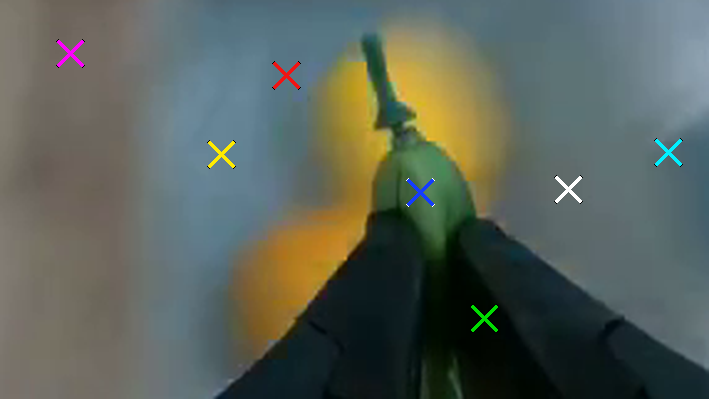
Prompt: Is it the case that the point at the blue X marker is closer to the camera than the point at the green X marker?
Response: Nope.

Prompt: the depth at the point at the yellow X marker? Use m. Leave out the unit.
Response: 0.263

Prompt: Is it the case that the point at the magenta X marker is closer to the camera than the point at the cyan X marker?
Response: Yep.

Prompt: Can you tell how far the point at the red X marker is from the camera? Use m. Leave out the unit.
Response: 0.283

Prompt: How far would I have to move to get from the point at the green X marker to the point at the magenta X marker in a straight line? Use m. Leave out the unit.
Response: 0.216

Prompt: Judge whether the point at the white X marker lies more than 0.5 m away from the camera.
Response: Nope.

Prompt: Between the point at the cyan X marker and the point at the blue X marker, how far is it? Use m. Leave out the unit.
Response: 0.263

